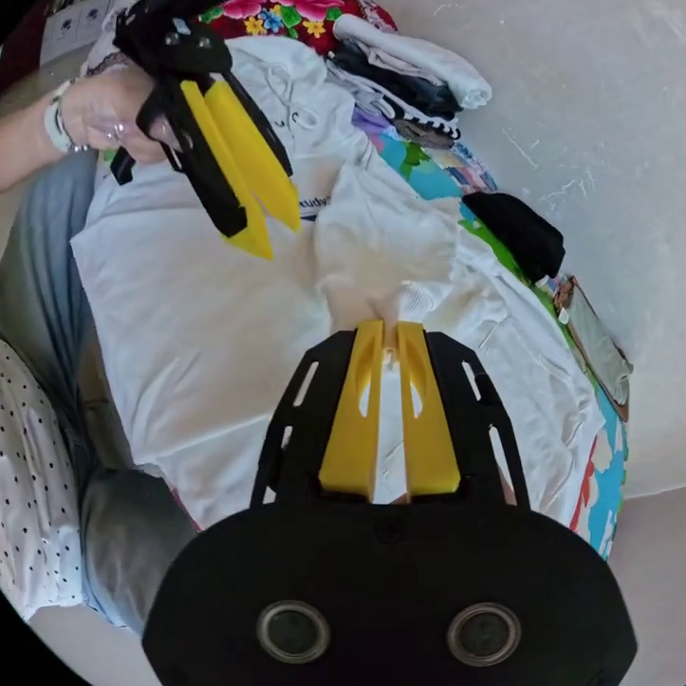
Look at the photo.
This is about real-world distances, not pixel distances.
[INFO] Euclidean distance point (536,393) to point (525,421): 2.8 in
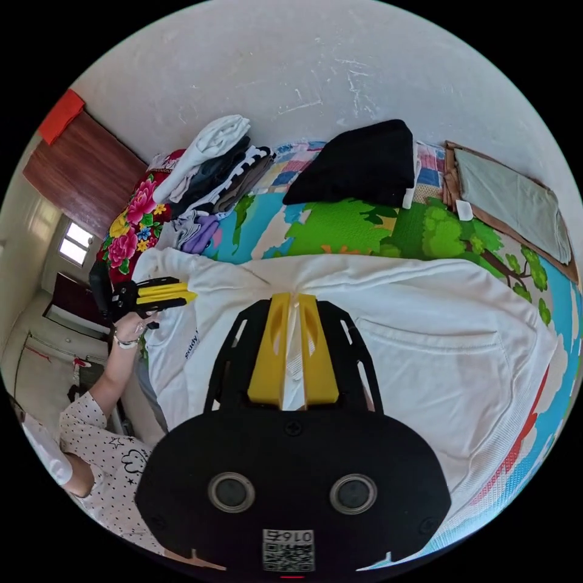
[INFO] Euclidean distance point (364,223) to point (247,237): 11.4 in
